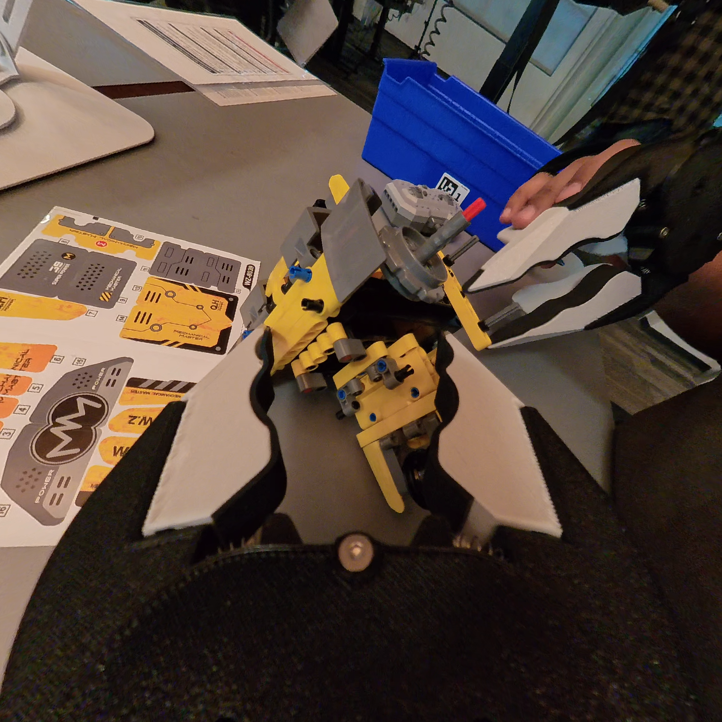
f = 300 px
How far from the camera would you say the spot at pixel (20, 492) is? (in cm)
Roughly 12.1 cm.
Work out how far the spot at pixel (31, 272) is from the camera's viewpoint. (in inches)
I'd say 6.7 in.
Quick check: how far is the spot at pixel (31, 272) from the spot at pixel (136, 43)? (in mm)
That's roughly 375 mm.
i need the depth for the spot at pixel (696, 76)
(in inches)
Roughly 46.1 in.
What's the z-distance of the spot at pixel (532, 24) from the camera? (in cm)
It's 112.1 cm away.
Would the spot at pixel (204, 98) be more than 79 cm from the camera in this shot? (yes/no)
no
